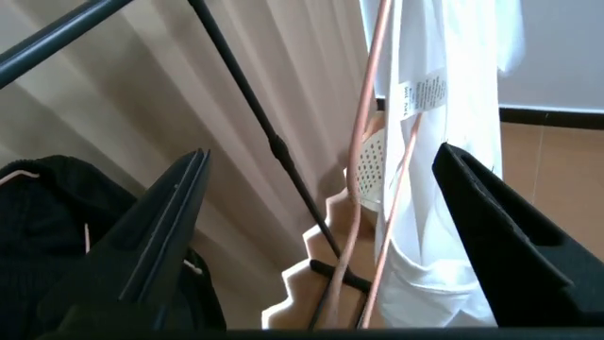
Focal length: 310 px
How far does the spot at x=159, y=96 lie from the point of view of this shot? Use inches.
About 26.6 in.
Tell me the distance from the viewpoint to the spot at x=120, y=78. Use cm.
It's about 59.6 cm away.
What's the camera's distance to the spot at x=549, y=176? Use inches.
The camera is 49.1 in from the spot at x=549, y=176.
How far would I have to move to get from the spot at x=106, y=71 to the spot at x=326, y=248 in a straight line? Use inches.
It comes to 42.4 in.
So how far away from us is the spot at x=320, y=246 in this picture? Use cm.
Approximately 139.2 cm.
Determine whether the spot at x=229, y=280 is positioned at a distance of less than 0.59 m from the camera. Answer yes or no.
no
